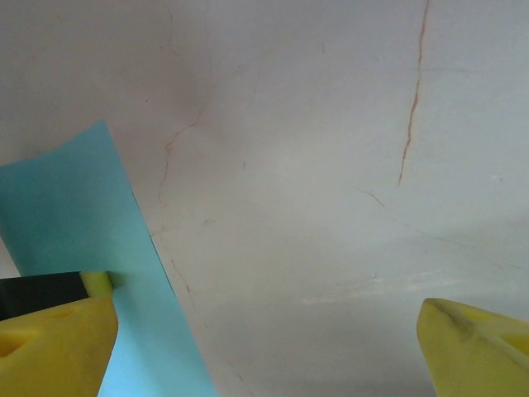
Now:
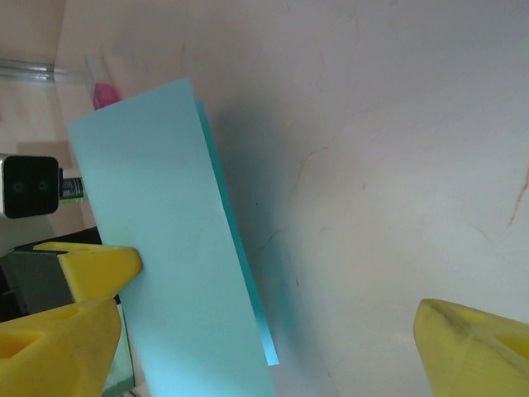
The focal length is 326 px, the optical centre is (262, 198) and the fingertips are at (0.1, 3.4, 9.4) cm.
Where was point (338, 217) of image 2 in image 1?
[221, 204]
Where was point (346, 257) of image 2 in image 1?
[238, 248]
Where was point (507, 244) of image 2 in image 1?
[399, 205]
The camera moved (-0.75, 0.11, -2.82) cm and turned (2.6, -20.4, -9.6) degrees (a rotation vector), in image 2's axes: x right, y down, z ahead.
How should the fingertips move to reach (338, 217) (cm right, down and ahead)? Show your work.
Same point in image 1: (221, 204)
Lens distortion: small
With the camera's turn undone = (221, 204) rotated by (-2.6, 20.4, 9.6) degrees = (336, 222)
Parallax in y = 222 - 217 = 5 px, too small to triangulate
Depth by eye: about 17.3 cm
Right of the camera = (x - centre x) * depth / focal length = (338 - 262) * 17.3 / 326 = 4.0 cm
Down from the camera = (y - centre y) * depth / focal length = (217 - 198) * 17.3 / 326 = 1.0 cm
Offset = (right, down, depth) - fingertips = (4.0, 1.0, 17.3) - (0.1, 3.4, 9.4) = (3.9, -2.4, 7.9) cm
If I closed now, would that point be between the fingertips? no
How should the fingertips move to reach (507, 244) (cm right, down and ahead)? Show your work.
Same point in image 1: (399, 205)
Lens distortion: small
With the camera's turn undone = (399, 205) rotated by (-2.6, 20.4, 9.6) degrees = (563, 264)
Parallax in x = 563 - 507 = 56 px
Pixels from centre = 563 - 262 = 301 px
Depth = (focal length * move right - pixels from centre * move ahead) / parallax = (326 * (-0.75) - 301 * (-2.82)) / 56 = (-244.5 - (-848.82)) / 56 = 604.32 / 56 = 10.8 cm
Right of the camera = (x - centre x) * depth / focal length = (507 - 262) * 10.8 / 326 = 8.1 cm
Down from the camera = (y - centre y) * depth / focal length = (244 - 198) * 10.8 / 326 = 1.5 cm
Offset = (right, down, depth) - fingertips = (8.1, 1.5, 10.8) - (0.1, 3.4, 9.4) = (8.0, -1.9, 1.4) cm
If I closed now, would that point be between the fingertips? no
